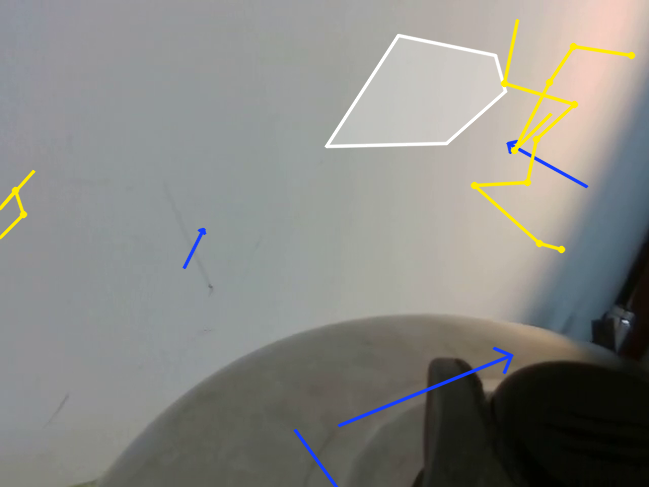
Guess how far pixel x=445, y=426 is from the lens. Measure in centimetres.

about 8.5 cm

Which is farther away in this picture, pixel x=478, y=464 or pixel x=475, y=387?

pixel x=475, y=387

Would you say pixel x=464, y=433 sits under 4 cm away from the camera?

no

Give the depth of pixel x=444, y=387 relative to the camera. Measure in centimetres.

about 9.8 cm

